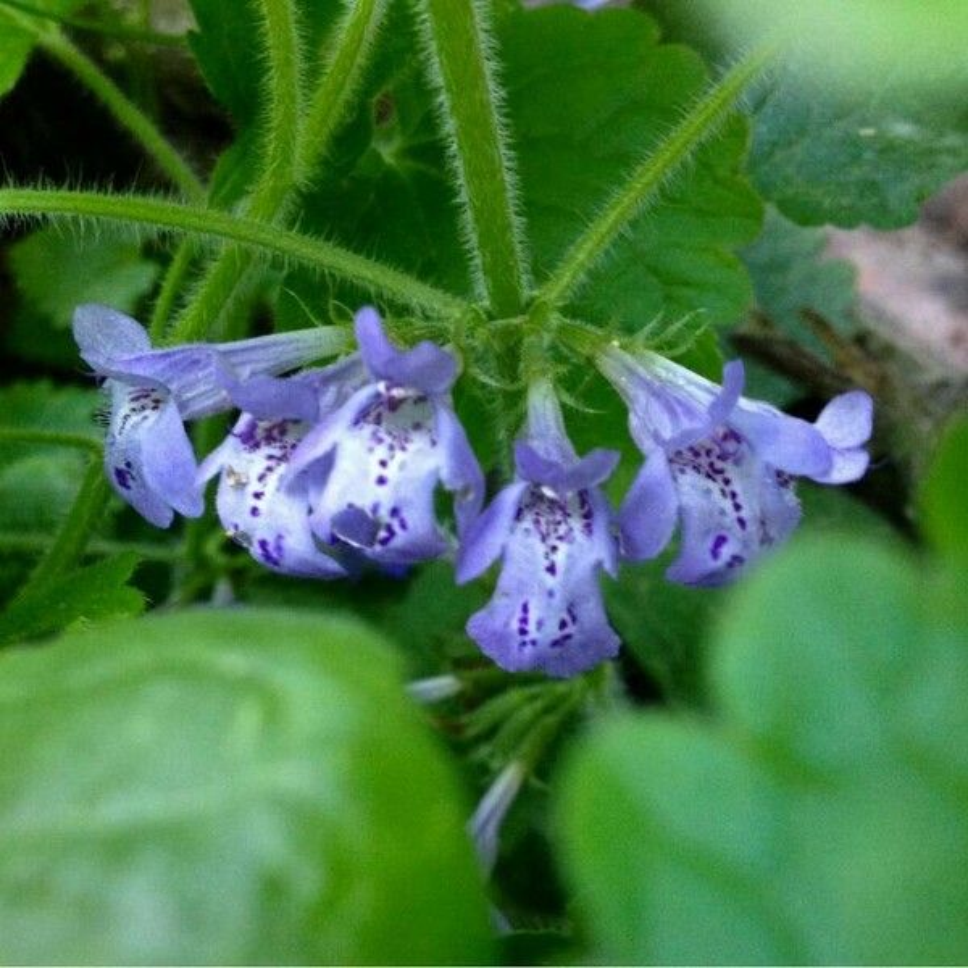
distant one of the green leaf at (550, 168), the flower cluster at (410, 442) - The green leaf.
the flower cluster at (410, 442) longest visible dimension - 44 millimetres.
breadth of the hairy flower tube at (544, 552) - 9 millimetres.
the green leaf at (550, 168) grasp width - 31 millimetres.
